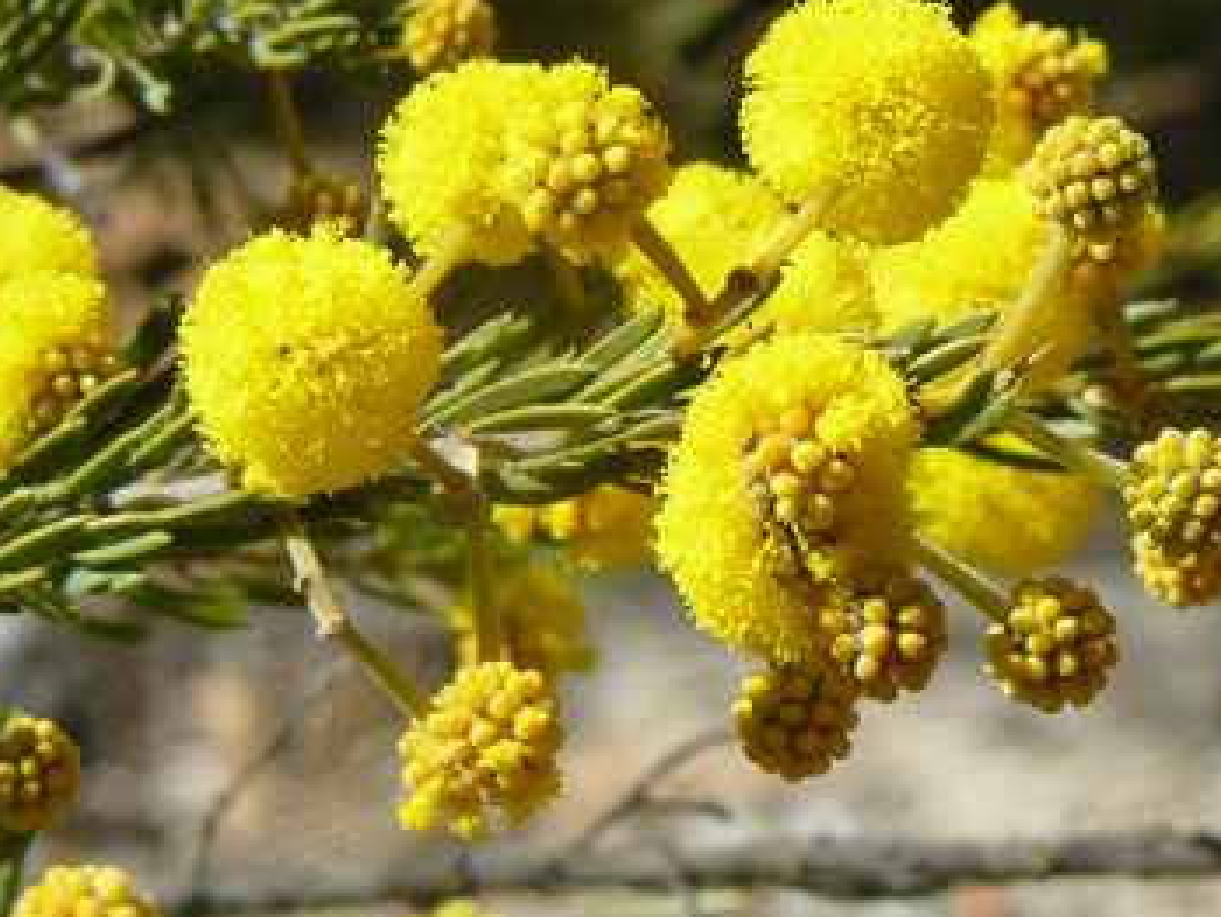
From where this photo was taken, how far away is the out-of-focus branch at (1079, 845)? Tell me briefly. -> Maybe 122mm.
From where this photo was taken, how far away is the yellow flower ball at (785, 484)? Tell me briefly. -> Maybe 72mm.
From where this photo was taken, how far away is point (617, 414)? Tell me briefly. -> Maybe 79mm.
